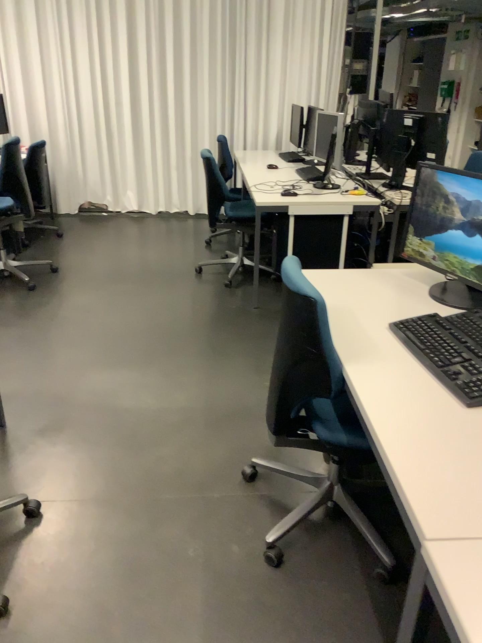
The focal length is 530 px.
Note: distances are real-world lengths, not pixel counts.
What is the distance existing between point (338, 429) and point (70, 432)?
1278 millimetres

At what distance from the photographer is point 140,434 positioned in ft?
7.75

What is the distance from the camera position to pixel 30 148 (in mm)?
3869

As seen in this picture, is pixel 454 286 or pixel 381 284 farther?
pixel 381 284

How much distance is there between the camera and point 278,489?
6.74 ft

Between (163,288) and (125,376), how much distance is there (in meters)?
1.25

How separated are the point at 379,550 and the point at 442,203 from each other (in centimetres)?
120

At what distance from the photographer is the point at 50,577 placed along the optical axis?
1683 mm

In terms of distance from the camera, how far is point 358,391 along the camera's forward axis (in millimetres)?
1379

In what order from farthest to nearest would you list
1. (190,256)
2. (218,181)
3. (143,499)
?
(190,256) → (218,181) → (143,499)

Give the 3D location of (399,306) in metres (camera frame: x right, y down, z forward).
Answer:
(0.55, -0.03, 1.85)

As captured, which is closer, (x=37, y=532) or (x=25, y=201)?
(x=37, y=532)

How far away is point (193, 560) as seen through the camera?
176 cm

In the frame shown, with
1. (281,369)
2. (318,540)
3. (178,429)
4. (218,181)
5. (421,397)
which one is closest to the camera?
(421,397)

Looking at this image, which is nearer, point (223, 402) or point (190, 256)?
point (223, 402)

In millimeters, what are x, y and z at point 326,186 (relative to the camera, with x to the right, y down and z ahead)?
(631, -939, 3904)

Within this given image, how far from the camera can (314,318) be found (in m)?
1.48

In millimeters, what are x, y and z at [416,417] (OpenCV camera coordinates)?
(419, 243, 1265)

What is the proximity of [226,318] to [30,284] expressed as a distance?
154 cm

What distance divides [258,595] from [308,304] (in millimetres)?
916

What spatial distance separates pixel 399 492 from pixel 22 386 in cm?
216

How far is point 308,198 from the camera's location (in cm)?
347

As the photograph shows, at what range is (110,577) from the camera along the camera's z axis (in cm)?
169
